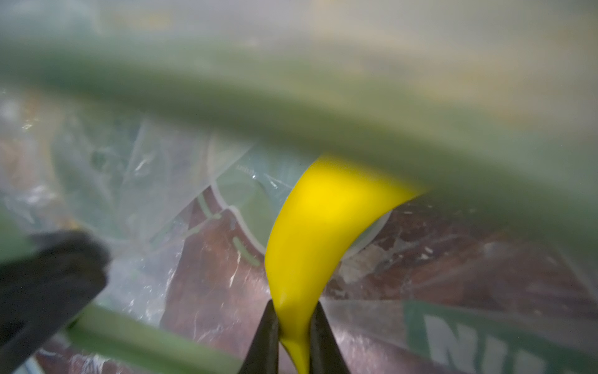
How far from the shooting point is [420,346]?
0.104 meters

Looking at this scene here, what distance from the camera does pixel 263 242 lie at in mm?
137

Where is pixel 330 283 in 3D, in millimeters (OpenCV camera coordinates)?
(22, 51, 121)

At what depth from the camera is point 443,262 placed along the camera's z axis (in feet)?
0.337

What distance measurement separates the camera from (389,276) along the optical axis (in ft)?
0.363

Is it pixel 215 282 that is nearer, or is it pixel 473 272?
pixel 473 272

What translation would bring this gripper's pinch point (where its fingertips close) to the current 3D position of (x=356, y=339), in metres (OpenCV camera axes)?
(0.034, 0.026, 0.019)

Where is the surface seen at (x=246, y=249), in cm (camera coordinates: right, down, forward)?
(-3.1, 3.8, 14.1)

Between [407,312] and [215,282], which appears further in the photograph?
[215,282]

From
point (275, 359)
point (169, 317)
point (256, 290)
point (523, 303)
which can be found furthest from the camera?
point (169, 317)

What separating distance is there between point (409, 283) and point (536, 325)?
0.160ft

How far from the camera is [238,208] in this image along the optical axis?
144 mm

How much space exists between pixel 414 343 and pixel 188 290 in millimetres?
147

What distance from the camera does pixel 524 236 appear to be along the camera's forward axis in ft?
0.304

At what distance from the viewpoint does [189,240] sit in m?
0.157

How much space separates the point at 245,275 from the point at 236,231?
0.028m

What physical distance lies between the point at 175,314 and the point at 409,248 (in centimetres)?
16.8

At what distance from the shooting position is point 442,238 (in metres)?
0.103

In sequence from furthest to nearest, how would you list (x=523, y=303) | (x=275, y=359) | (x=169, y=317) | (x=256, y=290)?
(x=169, y=317) → (x=256, y=290) → (x=523, y=303) → (x=275, y=359)

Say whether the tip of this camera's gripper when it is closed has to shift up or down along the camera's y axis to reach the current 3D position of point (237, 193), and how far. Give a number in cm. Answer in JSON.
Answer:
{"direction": "up", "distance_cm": 4.7}

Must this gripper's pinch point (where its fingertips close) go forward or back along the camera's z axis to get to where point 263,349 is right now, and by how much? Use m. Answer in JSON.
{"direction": "back", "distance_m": 0.028}

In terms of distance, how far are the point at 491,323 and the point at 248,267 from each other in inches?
4.97

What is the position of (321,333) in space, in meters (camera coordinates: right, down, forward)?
(0.010, 0.047, 0.074)

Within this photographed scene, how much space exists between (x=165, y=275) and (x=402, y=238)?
0.557ft

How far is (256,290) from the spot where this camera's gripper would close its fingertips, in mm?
49

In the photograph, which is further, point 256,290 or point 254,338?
point 256,290

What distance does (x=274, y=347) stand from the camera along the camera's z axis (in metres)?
0.067
